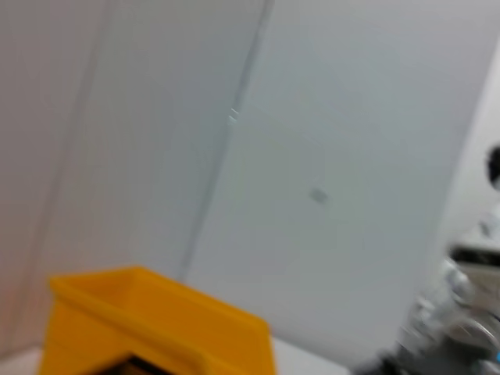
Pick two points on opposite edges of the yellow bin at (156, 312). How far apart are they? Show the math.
Physical size ≈ 21.4 cm
Opposite edges: (49, 321), (263, 321)
Size in pixels = 263 - 49 = 214 px
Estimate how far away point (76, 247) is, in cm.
57.6
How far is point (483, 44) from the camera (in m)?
0.789
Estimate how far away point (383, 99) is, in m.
0.825
